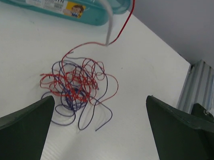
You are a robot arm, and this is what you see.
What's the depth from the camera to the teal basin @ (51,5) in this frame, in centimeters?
34.6 centimeters
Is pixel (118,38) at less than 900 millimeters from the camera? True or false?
true
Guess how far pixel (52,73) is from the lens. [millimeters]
321 millimeters
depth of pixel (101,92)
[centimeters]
35.1 centimeters
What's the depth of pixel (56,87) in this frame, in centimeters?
31.2 centimeters
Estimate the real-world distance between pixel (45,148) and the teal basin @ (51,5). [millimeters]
296 millimeters
